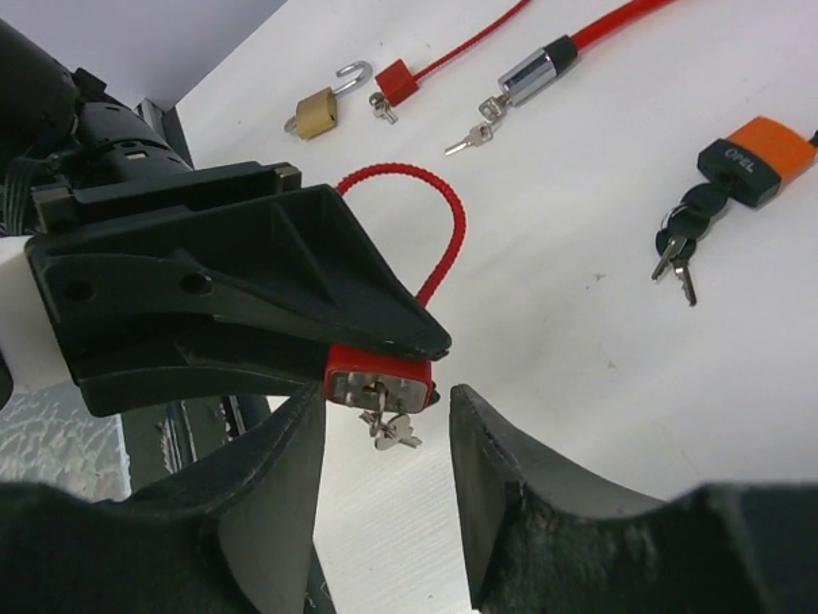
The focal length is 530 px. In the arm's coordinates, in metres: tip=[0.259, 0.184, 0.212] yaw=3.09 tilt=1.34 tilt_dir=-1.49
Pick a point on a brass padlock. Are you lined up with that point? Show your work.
Brass padlock: at (314, 119)
Going straight down, the gripper lands at: (417, 411)
Gap right in the picture ≈ -0.184 m
Gap up in the picture ≈ 0.363 m
Picture right, in the arm's axes = (cos(yaw), sin(yaw)) = (cos(3.09), sin(3.09)) = (-0.999, 0.052)
Picture up, in the arm's axes = (-sin(yaw), cos(yaw)) = (-0.052, -0.999)
Move = gap right × picture right + gap up × picture up = -0.184 × (-0.999, 0.052) + 0.363 × (-0.052, -0.999) = (0.165, -0.372) m
Target = tip + move = (0.259, 0.184) + (0.165, -0.372) = (0.424, -0.188) m
Length of the move = √(0.165² + (-0.372)²) = 0.407 m
Lined up (within 0.02 m)? 0.407 ≥ 0.02, so no
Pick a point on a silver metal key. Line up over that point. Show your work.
Silver metal key: at (675, 245)
Going straight down, the gripper lands at: (417, 411)
Gap right in the picture ≈ 0.092 m
Gap up in the picture ≈ 0.135 m
Picture right, in the arm's axes = (cos(yaw), sin(yaw)) = (cos(3.09), sin(3.09)) = (-0.999, 0.052)
Picture up, in the arm's axes = (-sin(yaw), cos(yaw)) = (-0.052, -0.999)
Move = gap right × picture right + gap up × picture up = 0.092 × (-0.999, 0.052) + 0.135 × (-0.052, -0.999) = (-0.099, -0.130) m
Target = tip + move = (0.259, 0.184) + (-0.099, -0.130) = (0.160, 0.054) m
Length of the move = √((-0.099)² + (-0.130)²) = 0.163 m
Lined up before moving (within 0.02 m)? 0.163 ≥ 0.02, so no
